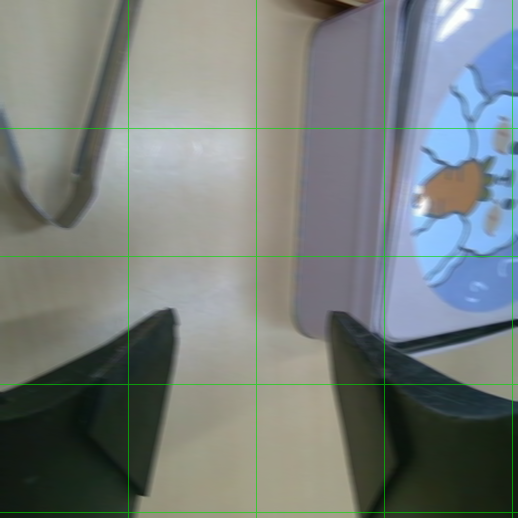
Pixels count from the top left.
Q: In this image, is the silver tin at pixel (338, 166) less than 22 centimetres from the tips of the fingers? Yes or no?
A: Yes
